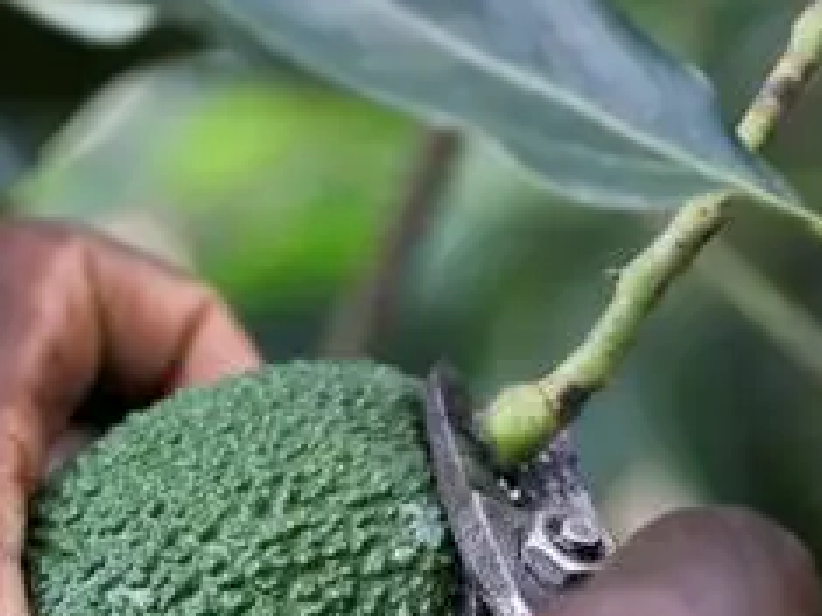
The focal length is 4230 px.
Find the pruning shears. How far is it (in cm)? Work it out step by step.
Location: (508, 523)
Edge pixels: (442, 365), (536, 610)
Size in the image = sqrt((536 - 442)^2 + (610 - 365)^2) = 262 px
Physical size: about 4.3 cm
Distance from the camera = focal length * physical size / size in the image = 4230 * 4.3 / 262 = 69.4 cm
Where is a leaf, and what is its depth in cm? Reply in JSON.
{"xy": [456, 12], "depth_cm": 73.3}
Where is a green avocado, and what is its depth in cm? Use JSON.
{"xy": [253, 565], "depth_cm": 68.8}
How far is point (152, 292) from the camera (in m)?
0.774
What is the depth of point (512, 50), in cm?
73.0
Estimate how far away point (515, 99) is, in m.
0.717
